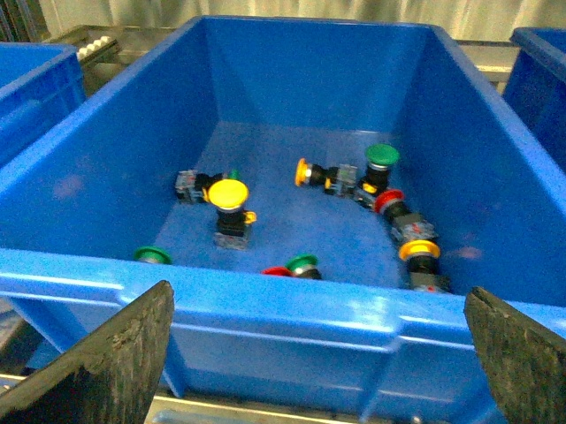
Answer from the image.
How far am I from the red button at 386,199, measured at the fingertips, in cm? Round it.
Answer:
34 centimeters.
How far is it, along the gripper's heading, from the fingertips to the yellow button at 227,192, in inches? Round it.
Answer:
10 inches.
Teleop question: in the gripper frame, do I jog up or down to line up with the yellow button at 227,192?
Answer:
Down.
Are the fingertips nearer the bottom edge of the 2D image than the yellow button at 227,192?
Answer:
Yes.
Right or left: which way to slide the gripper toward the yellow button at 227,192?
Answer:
Left.
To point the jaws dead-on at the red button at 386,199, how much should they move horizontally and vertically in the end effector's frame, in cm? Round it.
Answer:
11 centimeters right; 12 centimeters down.
